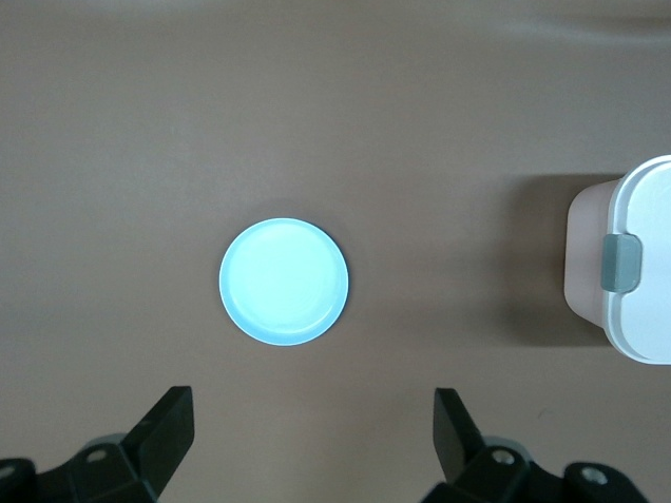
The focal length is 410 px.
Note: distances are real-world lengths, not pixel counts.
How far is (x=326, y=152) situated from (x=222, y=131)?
152 millimetres

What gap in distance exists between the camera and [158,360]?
2.014ft

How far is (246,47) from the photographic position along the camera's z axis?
1.889 ft

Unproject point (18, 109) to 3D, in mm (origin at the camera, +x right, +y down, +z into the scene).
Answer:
(-449, -202, 581)

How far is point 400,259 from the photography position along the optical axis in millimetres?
603

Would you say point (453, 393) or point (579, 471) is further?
point (453, 393)

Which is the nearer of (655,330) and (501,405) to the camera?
(655,330)

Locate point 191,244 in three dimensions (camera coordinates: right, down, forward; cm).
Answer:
(-21.1, -1.1, 59.9)

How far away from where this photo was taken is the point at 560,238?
1.971ft

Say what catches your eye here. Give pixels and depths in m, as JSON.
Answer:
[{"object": "white lidded box", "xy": [631, 273], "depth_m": 0.448}, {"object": "empty blue plate", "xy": [285, 281], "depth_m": 0.601}]

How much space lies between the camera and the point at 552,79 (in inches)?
22.90

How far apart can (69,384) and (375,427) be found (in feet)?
1.545

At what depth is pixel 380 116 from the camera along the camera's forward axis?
23.03 inches

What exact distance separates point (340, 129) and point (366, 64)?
0.097m

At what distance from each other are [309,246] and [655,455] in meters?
0.633

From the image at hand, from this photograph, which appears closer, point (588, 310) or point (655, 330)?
point (655, 330)

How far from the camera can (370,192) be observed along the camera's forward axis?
59.4cm

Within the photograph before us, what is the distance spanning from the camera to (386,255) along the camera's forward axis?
603mm
